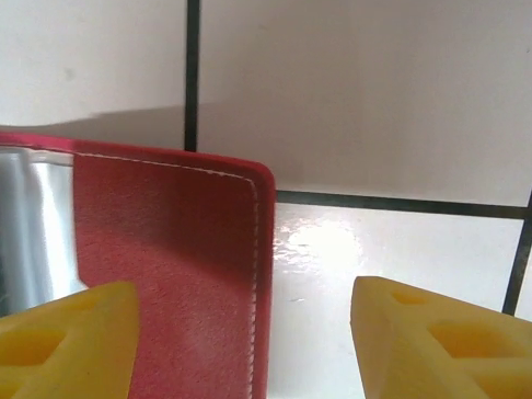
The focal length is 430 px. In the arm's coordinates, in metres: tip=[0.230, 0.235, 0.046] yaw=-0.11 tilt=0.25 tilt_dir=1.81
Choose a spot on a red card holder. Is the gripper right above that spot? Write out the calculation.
Red card holder: at (174, 221)
Spot straight below the gripper: (252, 238)
Offset right in the picture ≈ -0.023 m
Offset up in the picture ≈ 0.005 m
Picture right, in the arm's axes = (cos(yaw), sin(yaw)) = (cos(-0.11), sin(-0.11)) = (0.994, -0.110)
Picture up, in the arm's axes = (-sin(yaw), cos(yaw)) = (0.110, 0.994)
Move = offset right × picture right + offset up × picture up = -0.023 × (0.994, -0.110) + 0.005 × (0.110, 0.994) = (-0.022, 0.008) m
Target = tip + move = (0.230, 0.235) + (-0.022, 0.008) = (0.208, 0.243) m
Length of the move = √((-0.022)² + 0.008²) = 0.023 m
Lined up (within 0.02 m)? 0.023 ≥ 0.02, so no
